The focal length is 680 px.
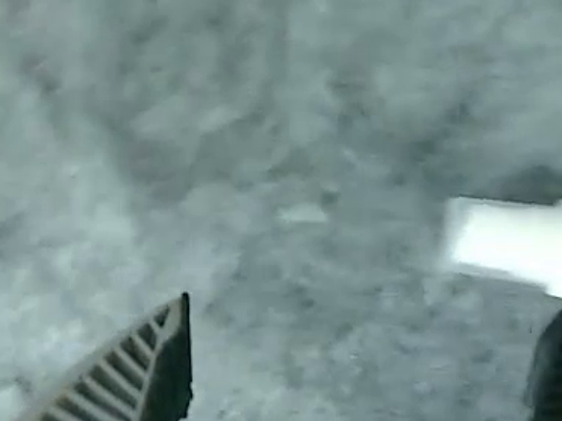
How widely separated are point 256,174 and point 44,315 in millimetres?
75

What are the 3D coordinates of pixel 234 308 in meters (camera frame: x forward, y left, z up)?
(0.188, 0.013, -0.027)

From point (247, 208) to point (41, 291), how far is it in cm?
6.6

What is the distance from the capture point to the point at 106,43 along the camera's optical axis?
0.617ft

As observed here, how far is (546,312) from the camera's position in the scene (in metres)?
0.176

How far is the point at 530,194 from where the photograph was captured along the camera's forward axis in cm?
17.2

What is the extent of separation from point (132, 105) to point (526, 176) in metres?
0.105

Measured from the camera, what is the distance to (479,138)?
0.172 metres

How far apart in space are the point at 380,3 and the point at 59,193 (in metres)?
0.101

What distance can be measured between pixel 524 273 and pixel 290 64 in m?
0.079

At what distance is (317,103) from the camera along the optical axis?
177mm

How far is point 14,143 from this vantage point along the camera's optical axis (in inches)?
7.64

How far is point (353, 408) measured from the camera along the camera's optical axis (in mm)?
186

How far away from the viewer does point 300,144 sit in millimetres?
180

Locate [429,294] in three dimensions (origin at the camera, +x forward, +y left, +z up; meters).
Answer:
(0.180, -0.039, -0.022)

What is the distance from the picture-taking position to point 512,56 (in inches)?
6.69

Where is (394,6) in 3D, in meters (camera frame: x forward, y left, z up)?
(0.172, -0.028, 0.050)

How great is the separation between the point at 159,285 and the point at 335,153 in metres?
0.061
